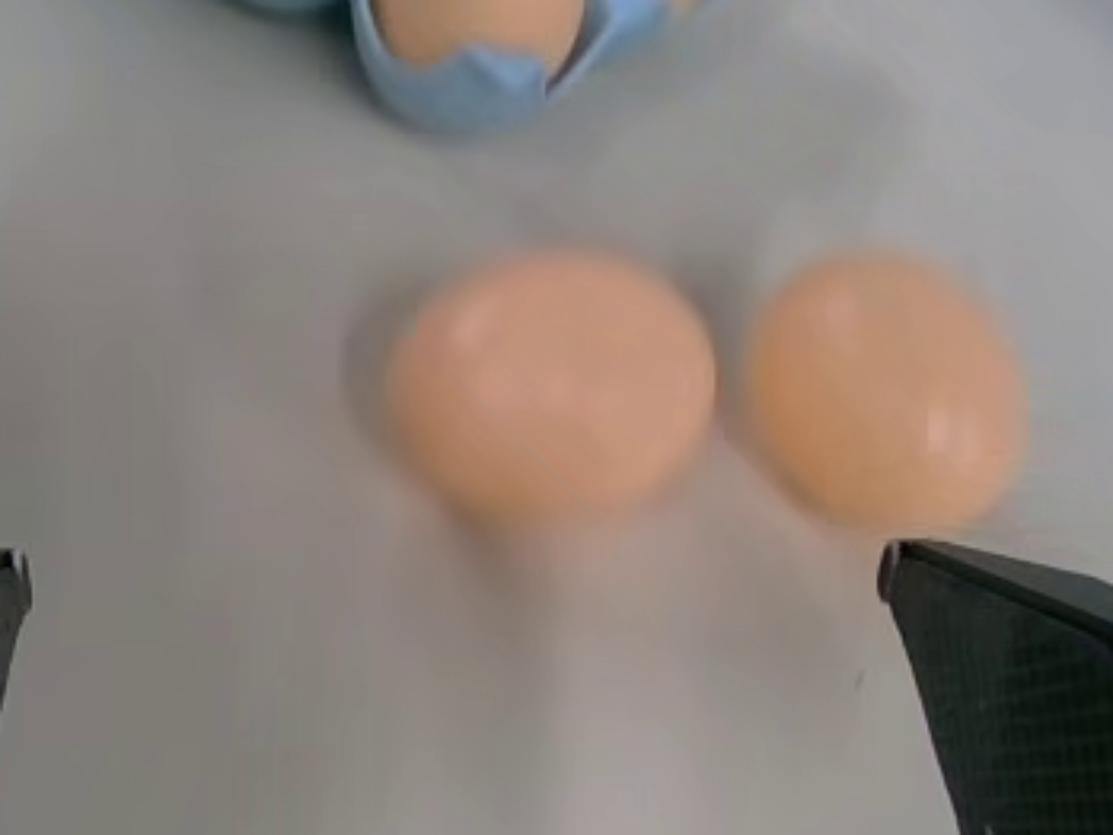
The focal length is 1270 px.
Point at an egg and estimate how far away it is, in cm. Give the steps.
Pixel: (556, 380)
Endpoints: (386, 397), (716, 373)
Size in pixels = √((716 − 386)² + (397 − 373)²) = 331 px
Real size ≈ 5.4 cm
Depth = focal length × real size ÷ size in pixels = 1270 × 5.4 ÷ 331 = 20.7 cm
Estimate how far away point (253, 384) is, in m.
0.21
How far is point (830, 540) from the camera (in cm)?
22.0
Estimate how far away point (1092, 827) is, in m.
0.07
